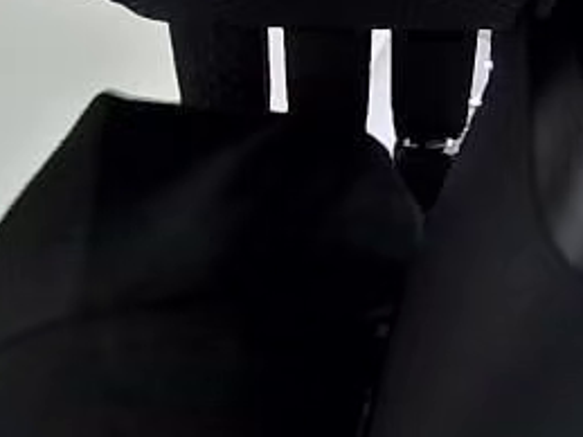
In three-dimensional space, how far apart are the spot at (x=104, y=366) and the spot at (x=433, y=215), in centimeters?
Approximately 4.6 cm.
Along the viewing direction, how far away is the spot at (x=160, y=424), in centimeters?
Approximately 8.9 cm.
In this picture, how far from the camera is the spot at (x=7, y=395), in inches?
Approximately 3.6 in.
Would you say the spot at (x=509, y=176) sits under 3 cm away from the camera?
No.
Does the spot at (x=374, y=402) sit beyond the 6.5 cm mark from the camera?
Yes.
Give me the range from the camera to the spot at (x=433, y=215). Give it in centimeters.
Approximately 7.4 cm.
